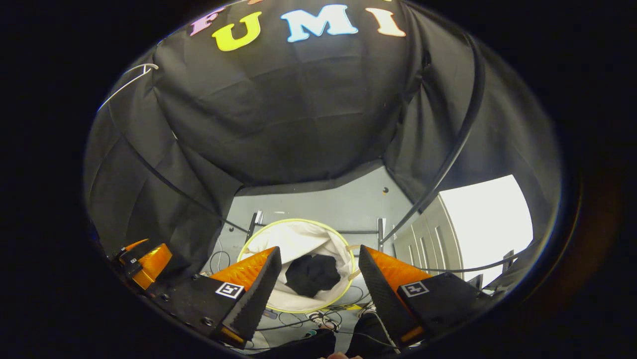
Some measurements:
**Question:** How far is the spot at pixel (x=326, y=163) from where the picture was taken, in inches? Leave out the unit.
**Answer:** 40.3

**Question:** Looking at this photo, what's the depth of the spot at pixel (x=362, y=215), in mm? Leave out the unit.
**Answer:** 911

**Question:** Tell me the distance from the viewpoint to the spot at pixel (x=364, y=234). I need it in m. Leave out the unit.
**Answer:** 0.828

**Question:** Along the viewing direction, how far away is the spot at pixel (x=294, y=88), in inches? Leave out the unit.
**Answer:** 24.8

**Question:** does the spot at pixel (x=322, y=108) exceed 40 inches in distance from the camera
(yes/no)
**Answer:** no

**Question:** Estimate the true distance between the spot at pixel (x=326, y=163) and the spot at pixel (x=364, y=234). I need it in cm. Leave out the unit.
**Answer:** 54.5

